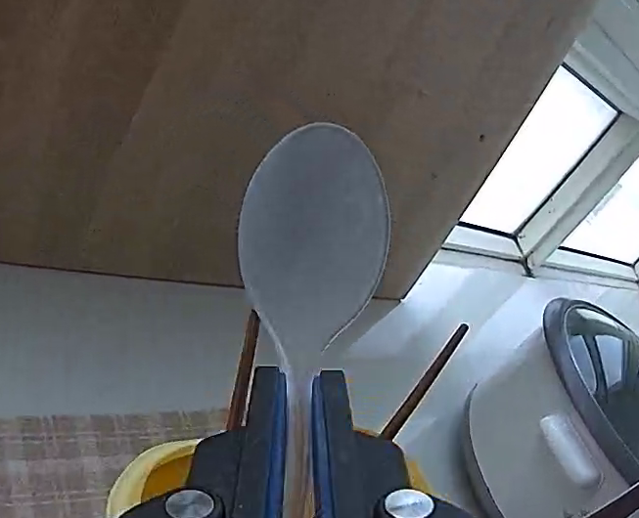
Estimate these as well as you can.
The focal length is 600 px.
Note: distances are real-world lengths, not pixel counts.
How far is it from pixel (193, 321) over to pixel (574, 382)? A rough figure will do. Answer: 12 in.
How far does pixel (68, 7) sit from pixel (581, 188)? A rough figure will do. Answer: 34 in.
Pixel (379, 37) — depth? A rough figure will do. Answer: 17 in.
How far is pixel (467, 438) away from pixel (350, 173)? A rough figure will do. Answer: 17 in.
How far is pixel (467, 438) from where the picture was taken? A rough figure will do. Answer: 20 in.
